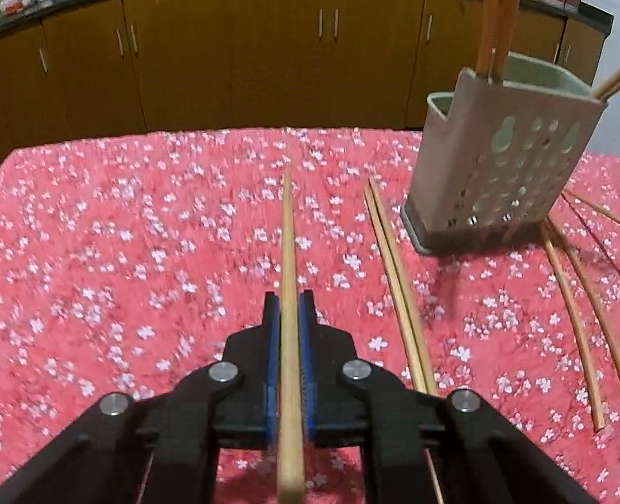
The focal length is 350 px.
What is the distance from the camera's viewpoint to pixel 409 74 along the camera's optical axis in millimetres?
1273

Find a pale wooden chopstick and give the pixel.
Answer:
[287, 237]

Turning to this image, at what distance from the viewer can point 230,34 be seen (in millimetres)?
1069

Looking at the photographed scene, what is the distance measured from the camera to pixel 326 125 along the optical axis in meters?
1.43

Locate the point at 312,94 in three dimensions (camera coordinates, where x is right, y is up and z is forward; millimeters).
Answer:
(13, 624, 1306)

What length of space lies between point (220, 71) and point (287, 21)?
0.32 metres

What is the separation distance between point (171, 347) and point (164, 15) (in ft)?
4.08

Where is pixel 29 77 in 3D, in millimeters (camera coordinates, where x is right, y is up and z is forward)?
(-1169, 696, 989)

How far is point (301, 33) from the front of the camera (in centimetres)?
110.5

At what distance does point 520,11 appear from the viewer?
104.9cm

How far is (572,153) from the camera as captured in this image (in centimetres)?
20.0

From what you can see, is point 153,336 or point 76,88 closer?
point 153,336

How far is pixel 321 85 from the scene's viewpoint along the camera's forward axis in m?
1.28

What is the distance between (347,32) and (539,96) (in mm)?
1197

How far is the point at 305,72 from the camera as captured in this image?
122.7 centimetres

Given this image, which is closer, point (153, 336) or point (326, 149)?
point (153, 336)

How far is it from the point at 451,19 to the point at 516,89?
1.32 m

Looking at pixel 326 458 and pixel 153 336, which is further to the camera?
pixel 153 336

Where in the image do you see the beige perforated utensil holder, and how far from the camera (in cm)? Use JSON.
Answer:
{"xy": [491, 161], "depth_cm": 19.6}
